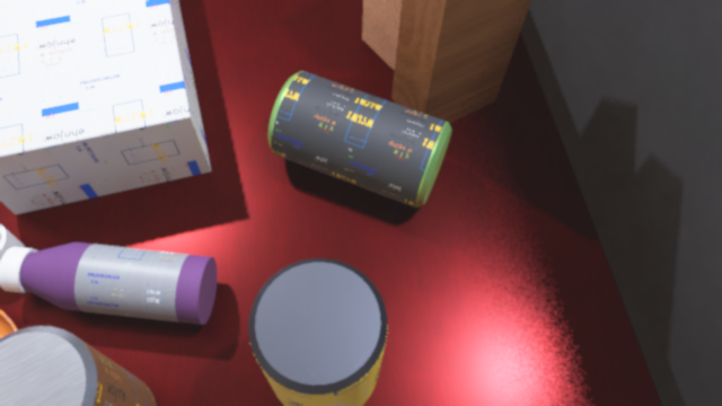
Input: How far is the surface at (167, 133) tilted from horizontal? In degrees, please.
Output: 90°
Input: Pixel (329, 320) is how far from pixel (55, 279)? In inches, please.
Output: 8 inches
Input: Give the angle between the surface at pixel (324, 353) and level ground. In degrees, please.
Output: 0°
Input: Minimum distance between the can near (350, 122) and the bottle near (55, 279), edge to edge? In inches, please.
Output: 4 inches
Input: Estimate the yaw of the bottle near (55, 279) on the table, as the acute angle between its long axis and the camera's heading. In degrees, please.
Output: 86°
